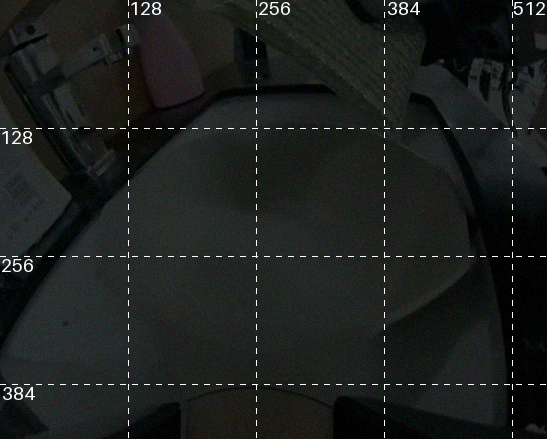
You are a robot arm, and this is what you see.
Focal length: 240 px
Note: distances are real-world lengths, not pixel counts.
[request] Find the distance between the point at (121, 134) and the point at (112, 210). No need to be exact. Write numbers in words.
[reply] one hundred sixty-eight millimetres
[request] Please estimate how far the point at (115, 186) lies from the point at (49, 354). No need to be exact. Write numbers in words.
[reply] one hundred sixty-nine millimetres
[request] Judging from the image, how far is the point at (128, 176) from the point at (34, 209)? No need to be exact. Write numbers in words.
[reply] ninety-six millimetres
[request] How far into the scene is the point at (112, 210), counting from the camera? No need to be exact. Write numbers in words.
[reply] two hundred seven millimetres
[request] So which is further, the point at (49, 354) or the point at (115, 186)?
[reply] the point at (115, 186)
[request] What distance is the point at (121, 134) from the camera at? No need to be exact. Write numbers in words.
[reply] three hundred sixteen millimetres
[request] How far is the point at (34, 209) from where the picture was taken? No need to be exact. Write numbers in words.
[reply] one hundred fifty-seven millimetres
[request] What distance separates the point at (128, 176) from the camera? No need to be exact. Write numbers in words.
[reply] two hundred thirty-two millimetres
